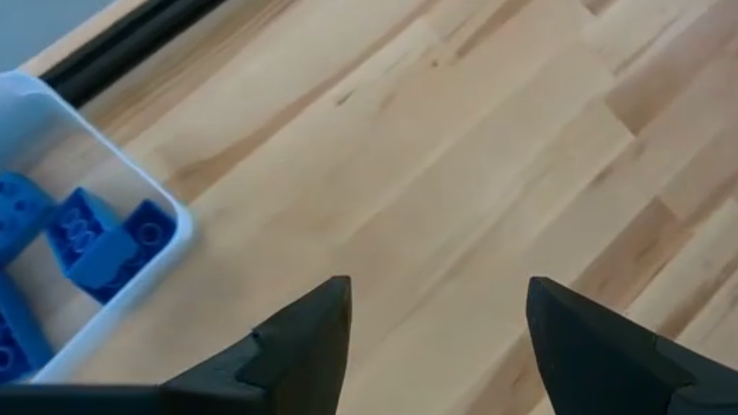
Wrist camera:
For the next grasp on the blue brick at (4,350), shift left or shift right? left
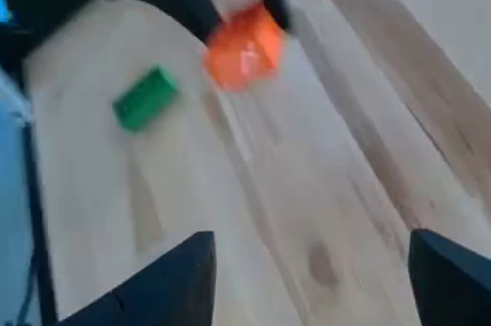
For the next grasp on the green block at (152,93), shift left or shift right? left
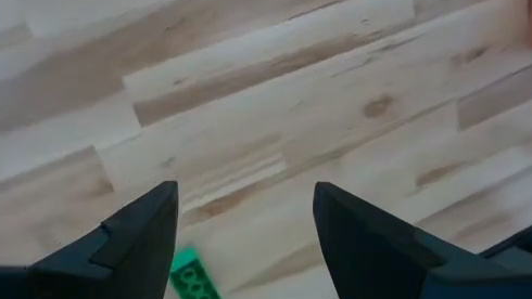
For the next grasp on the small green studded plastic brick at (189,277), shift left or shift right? left
